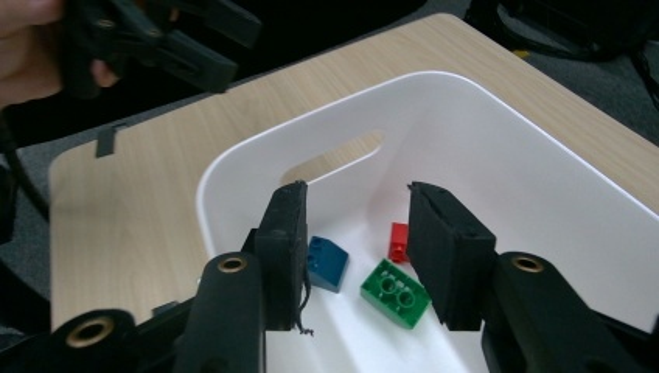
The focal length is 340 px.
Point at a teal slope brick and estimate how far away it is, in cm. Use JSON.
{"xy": [392, 291], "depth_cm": 25.8}
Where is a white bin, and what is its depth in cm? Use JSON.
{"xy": [460, 143], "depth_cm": 23.8}
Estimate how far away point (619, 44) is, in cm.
134.5
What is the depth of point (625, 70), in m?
1.374
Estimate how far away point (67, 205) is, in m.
0.360
